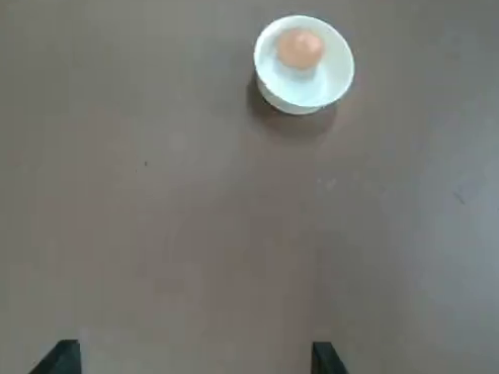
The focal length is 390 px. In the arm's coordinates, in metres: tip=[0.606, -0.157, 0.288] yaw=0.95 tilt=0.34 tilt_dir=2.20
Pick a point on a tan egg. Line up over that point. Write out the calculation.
Tan egg: pixel (300, 47)
Where the gripper would land: (188, 315)
Offset right in the image ≈ 0.128 m
Offset up in the image ≈ 0.316 m
Image right, in the arm's axes = (cos(yaw), sin(yaw)) = (cos(0.95), sin(0.95)) = (0.582, 0.813)
Image up, in the arm's axes = (-sin(yaw), cos(yaw)) = (-0.813, 0.582)
Move = offset right × image right + offset up × image up = 0.128 × (0.582, 0.813) + 0.316 × (-0.813, 0.582) = (-0.182, 0.288) m
Goal = tip + move = (0.606, -0.157) + (-0.182, 0.288) = (0.424, 0.131) m
Distance to move = √((-0.182)² + 0.288²) = 0.341 m
Lined up before the move (within 0.02 m)? 0.341 ≥ 0.02, so no
